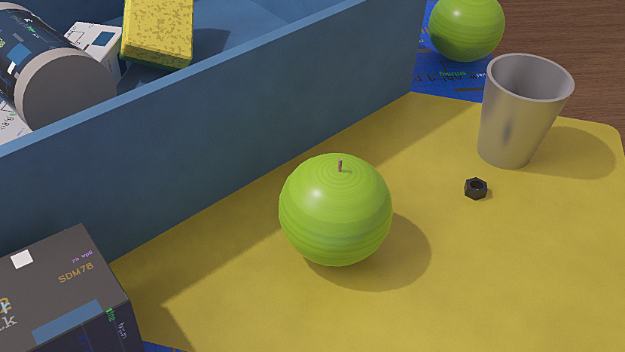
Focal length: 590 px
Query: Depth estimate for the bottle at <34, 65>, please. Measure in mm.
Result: 377
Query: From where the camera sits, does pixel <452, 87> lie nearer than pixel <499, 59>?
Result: No.
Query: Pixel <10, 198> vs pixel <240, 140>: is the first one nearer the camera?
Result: Yes.
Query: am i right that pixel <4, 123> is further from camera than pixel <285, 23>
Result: No.
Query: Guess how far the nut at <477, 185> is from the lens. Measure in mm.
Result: 476
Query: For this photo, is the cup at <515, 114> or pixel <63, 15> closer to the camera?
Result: cup at <515, 114>
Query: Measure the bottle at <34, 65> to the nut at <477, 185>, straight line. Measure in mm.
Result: 334
